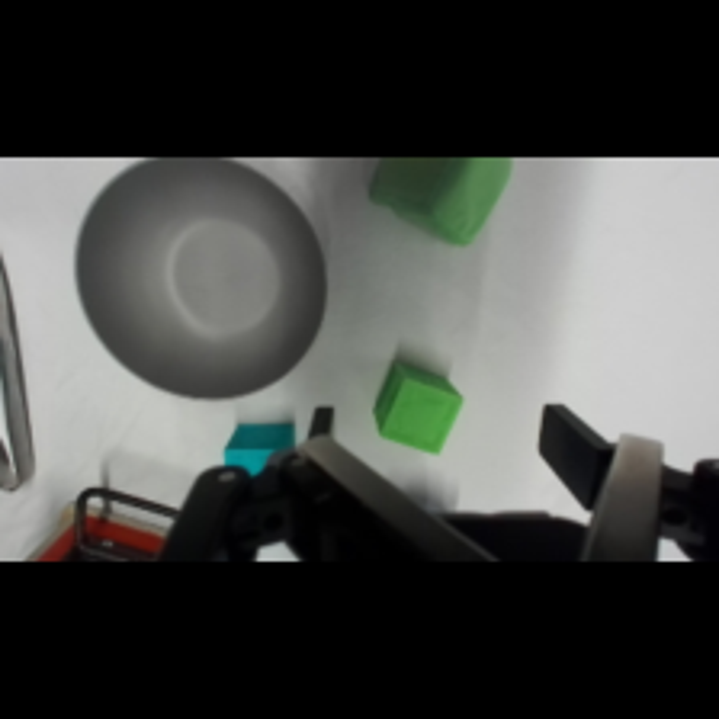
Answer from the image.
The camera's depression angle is 75°.
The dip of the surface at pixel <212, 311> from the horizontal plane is 2°.
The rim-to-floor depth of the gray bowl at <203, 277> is 2.2 inches.
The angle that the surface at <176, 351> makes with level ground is 60°.
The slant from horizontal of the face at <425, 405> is 1°.
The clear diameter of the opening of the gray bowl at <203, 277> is 6.5 inches.
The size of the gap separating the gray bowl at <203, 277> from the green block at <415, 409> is 3.0 inches.
